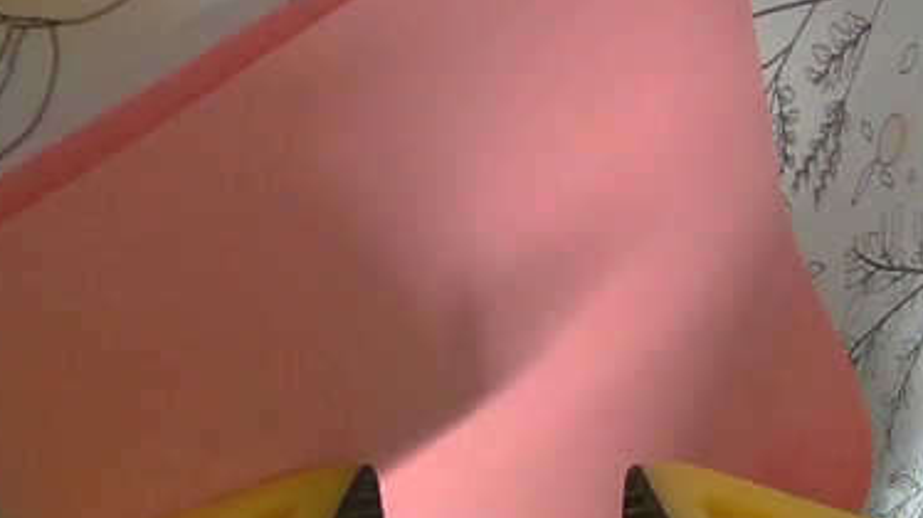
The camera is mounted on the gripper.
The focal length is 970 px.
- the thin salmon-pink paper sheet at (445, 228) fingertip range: 0.03 metres
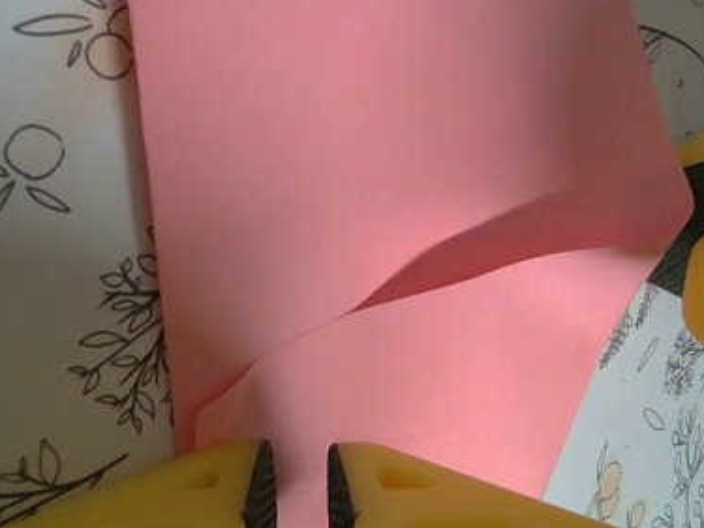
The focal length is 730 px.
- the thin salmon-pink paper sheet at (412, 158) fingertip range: 0.04 metres
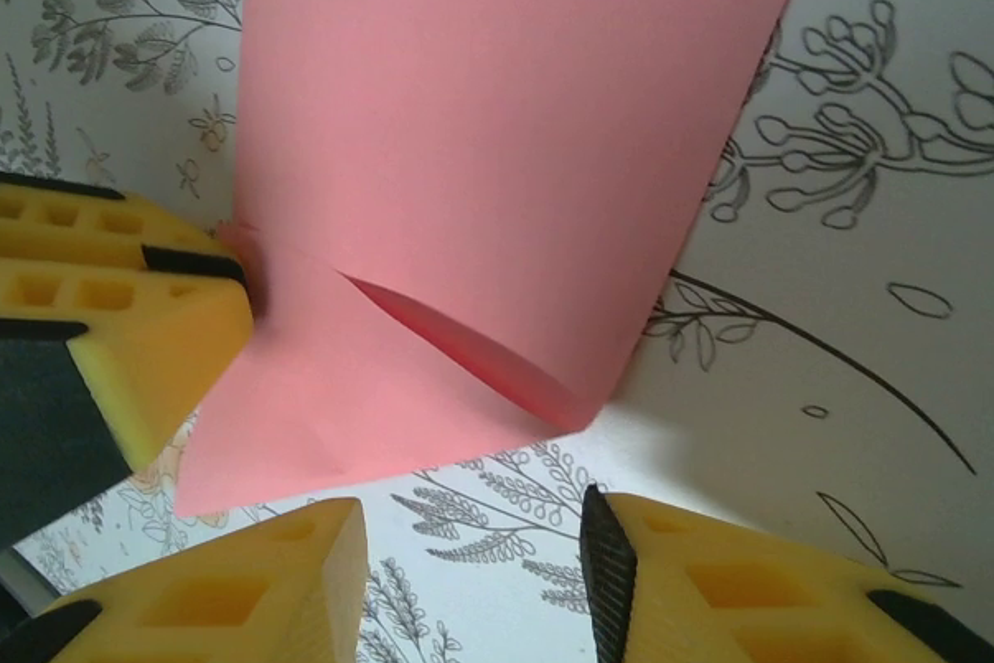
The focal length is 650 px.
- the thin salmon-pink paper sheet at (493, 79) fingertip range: 0.07 metres
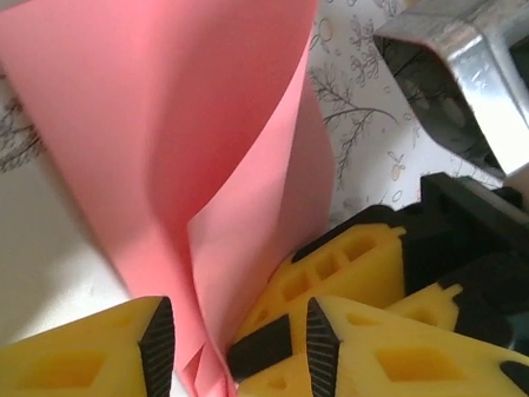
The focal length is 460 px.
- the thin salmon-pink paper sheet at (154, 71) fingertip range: 0.06 metres
